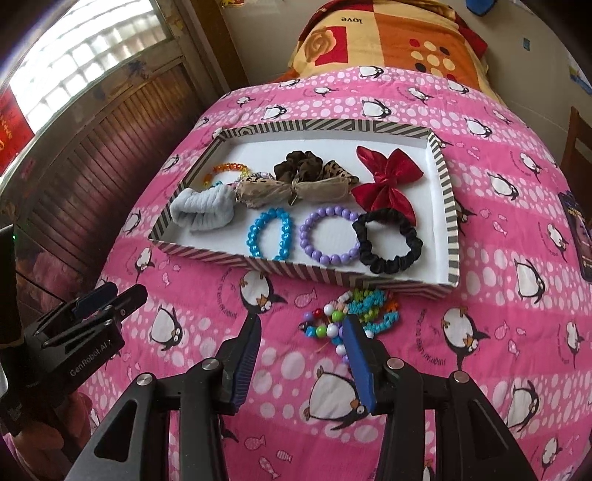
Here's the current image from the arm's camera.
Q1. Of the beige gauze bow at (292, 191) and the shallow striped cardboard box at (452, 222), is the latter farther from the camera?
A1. nope

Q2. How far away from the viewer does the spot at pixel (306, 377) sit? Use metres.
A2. 0.168 m

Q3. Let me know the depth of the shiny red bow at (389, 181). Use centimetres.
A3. 21.8 cm

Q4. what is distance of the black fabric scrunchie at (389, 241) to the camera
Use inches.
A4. 8.1 in

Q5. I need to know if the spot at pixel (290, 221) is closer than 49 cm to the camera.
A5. yep

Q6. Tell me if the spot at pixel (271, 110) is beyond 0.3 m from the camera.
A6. yep

